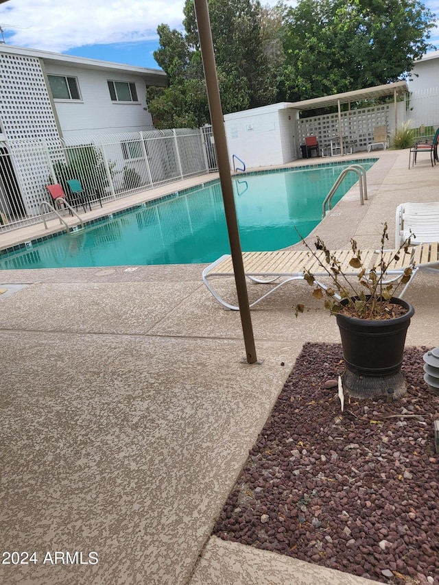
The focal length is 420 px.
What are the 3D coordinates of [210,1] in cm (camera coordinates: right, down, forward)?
(-45, -1427, 2038)

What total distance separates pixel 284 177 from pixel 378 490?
14.5 meters

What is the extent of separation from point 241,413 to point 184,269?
10.4 ft

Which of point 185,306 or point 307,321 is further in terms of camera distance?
point 185,306

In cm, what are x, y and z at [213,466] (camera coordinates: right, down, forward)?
(-2, 72, 173)

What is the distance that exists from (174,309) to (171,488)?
2.19m

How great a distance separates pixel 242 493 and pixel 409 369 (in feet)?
3.75

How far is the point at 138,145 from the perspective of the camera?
15.2 m

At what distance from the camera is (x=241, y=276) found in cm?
226

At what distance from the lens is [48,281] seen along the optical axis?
5.30 meters

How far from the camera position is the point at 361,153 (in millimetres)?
17766

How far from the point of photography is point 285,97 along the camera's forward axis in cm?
2180

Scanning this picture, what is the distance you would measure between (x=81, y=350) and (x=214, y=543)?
80.2 inches

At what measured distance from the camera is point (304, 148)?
18891mm

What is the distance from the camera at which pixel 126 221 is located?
11039 mm

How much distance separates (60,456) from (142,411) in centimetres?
45

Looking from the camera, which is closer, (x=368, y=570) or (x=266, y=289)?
(x=368, y=570)

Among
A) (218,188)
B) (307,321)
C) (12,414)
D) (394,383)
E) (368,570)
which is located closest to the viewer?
(368,570)

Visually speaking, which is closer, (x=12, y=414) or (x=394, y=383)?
(x=394, y=383)

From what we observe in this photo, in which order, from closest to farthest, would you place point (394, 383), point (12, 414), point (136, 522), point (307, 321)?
point (136, 522) < point (394, 383) < point (12, 414) < point (307, 321)

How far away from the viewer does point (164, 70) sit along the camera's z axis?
65.8 feet

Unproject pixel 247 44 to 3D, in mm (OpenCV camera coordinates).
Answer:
(1352, -12082, 20203)

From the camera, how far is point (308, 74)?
68.4 feet
